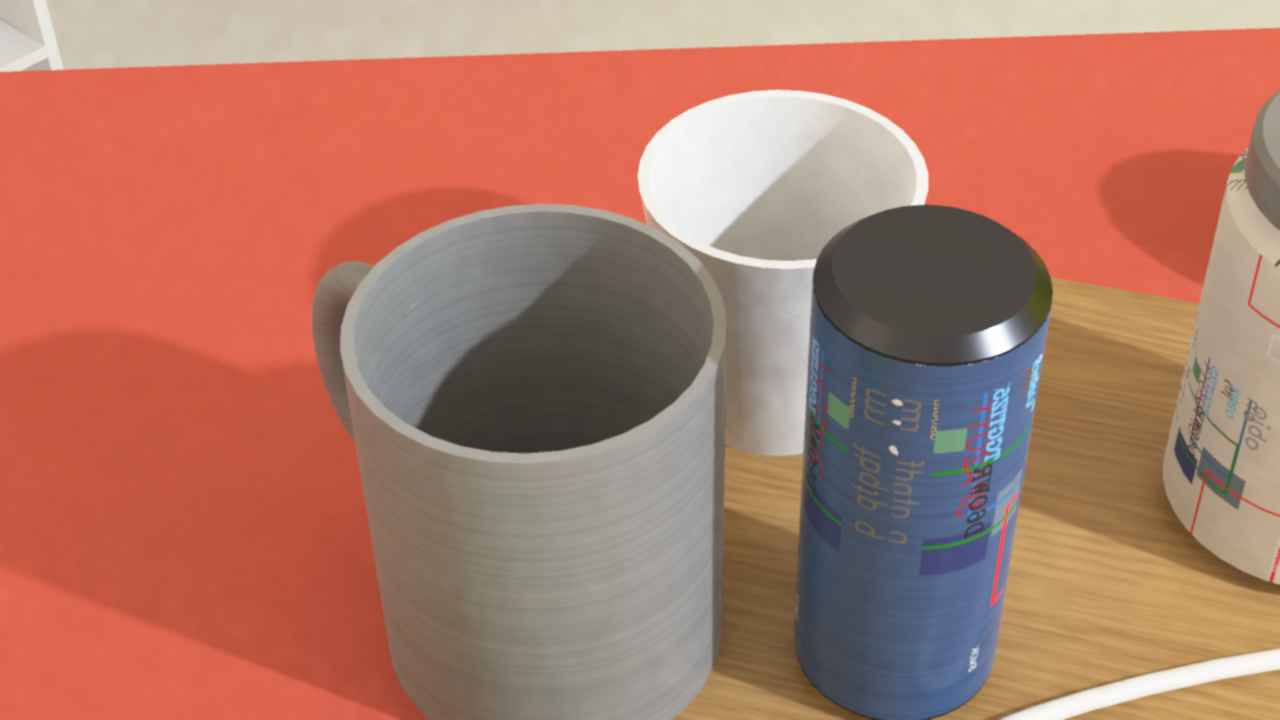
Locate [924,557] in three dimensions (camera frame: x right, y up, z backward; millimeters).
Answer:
(67, -46, -467)

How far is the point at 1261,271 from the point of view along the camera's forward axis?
1.598 feet

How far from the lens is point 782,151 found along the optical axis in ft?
1.930

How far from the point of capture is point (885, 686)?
1.646 feet

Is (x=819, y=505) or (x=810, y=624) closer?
(x=819, y=505)

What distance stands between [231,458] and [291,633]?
0.072 m

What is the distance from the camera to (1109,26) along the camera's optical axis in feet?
7.359

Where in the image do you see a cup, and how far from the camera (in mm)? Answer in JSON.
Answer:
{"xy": [775, 209], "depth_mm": 599}

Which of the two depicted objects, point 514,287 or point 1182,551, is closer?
point 514,287

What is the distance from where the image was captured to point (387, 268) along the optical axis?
48.4 cm

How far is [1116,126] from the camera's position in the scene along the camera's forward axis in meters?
0.702

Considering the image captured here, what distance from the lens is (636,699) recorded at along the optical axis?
502 mm

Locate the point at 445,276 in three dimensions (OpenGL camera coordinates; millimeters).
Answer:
(-49, 21, -503)

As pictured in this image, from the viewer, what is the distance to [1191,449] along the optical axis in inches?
21.32

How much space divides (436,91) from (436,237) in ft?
0.795

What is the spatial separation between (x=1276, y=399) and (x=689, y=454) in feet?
0.510

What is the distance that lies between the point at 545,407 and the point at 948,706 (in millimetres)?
134

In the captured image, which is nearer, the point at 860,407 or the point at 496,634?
the point at 860,407
